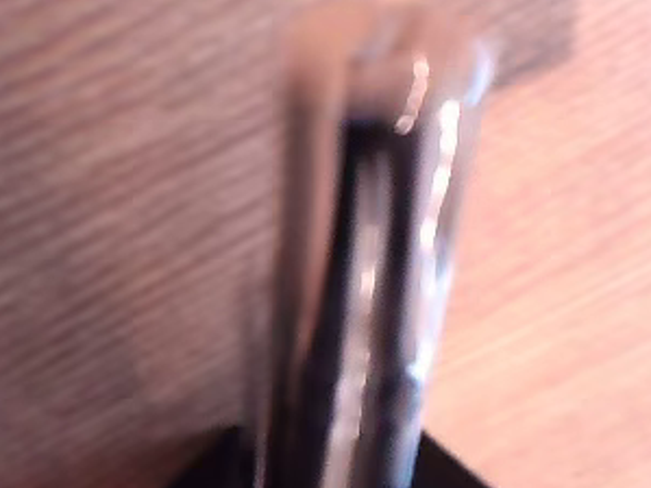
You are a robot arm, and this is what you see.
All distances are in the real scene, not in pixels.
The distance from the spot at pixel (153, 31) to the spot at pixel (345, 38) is 2.4 cm.
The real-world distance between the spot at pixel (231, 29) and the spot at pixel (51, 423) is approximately 5.2 cm.
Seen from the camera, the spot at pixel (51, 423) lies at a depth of 11.9 cm.
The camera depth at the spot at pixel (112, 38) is 10.3 cm.
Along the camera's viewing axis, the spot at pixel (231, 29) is 10.9 cm out.
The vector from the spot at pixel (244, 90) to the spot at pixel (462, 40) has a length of 3.1 cm.
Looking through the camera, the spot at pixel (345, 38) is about 11.6 cm away.
